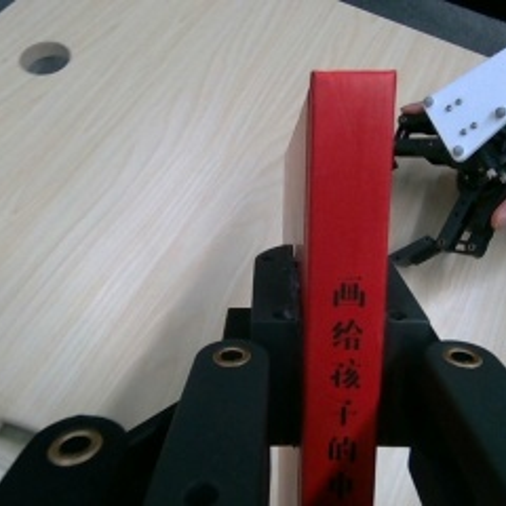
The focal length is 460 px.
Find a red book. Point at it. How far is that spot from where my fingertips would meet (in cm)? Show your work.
Where the fingertips would meet: pixel (317, 283), depth ≈ 11.4 cm
Red book: pixel (342, 256), depth ≈ 6.9 cm
Ahead = object depth - fingertip depth = 6.9 - 11.4 = -4.5 cm
Right of the fingertips ≈ 0.0 cm
Down from the fingertips ≈ -0.7 cm
Straight-line distance = √(ahead² + right² + down²) = √((-4.5)² + 0.0² + (-0.7)²) = 4.6 cm
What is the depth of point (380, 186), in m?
0.067
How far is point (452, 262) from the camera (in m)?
0.391
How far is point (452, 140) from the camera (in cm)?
29.4
